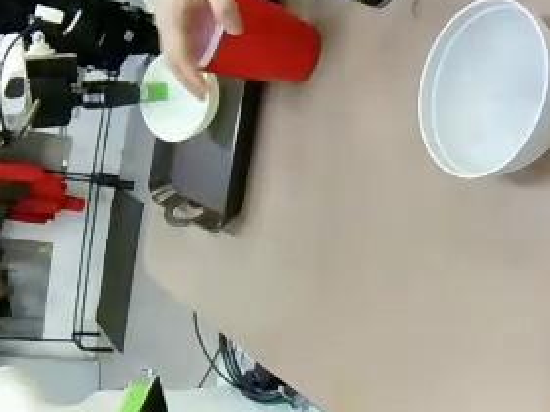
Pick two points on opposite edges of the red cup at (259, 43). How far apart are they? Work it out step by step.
Actual span ≈ 7.3 cm
Edge pixels: (245, 78), (275, 5)
Span in the image = √((275 - 245)² + (78 - 5)²) = 79 px
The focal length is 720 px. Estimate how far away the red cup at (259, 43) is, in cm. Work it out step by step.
Distance from the camera = focal length × actual span / span in the image = 720 × 7.3 / 79 = 66.5 cm
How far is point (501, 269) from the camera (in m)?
0.455
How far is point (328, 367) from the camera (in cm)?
60.9
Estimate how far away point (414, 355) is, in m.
0.517
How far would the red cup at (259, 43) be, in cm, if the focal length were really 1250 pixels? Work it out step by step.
Distance from the camera = focal length × actual span / span in the image = 1250 × 7.3 / 79 = 115.5 cm
